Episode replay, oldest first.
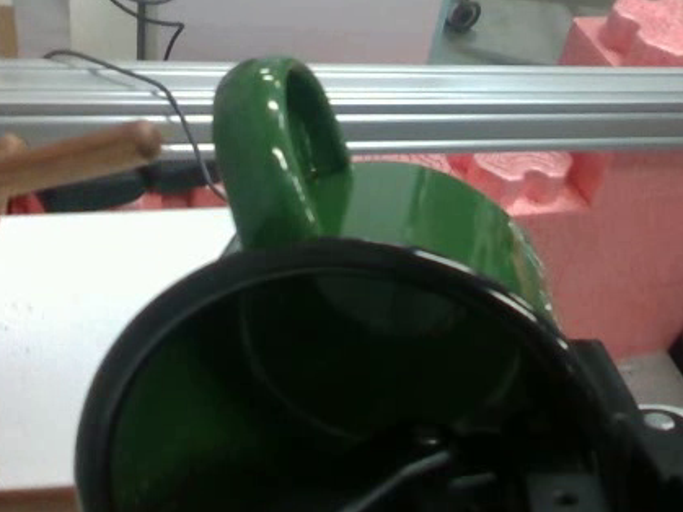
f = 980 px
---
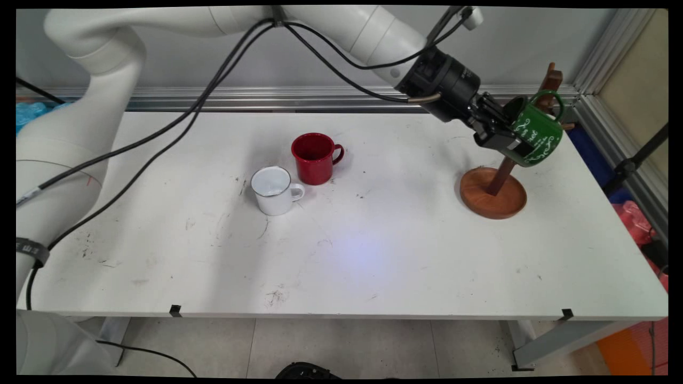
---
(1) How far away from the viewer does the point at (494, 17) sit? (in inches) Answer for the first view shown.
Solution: It's roughly 86.9 in from the lens.
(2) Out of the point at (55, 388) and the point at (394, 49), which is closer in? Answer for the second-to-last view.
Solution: The point at (55, 388), it seems.
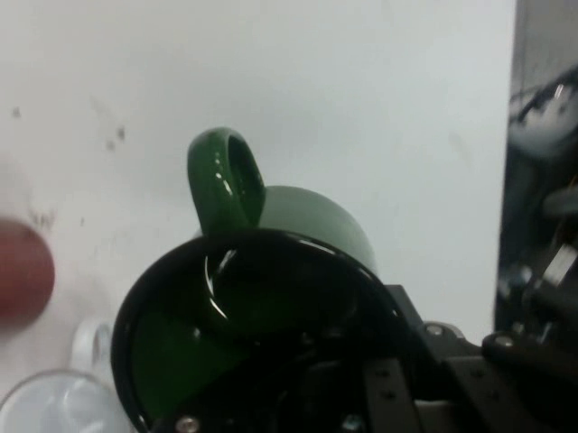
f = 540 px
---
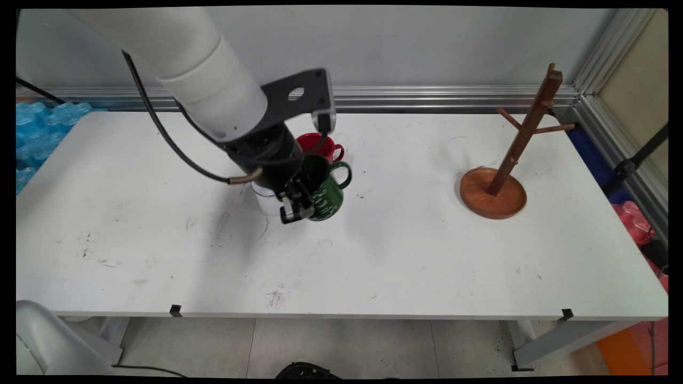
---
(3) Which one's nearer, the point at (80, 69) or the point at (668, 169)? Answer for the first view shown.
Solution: Looks like the point at (80, 69).
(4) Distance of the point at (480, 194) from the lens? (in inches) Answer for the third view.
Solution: 15.3 in, roughly.
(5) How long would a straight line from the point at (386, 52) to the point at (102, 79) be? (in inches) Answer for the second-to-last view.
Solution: Around 8.3 in, point to point.
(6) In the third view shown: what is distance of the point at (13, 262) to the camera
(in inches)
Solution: Roughly 13.8 in.
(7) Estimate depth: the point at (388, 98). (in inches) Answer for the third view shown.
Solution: Depth: 15.6 in.
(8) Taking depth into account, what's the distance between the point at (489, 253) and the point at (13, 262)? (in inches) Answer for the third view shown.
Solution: It's about 12.5 in.
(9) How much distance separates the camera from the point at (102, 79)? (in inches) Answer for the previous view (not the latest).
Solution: Approximately 16.2 in.
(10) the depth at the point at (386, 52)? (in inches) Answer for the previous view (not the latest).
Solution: It's about 15.7 in away.
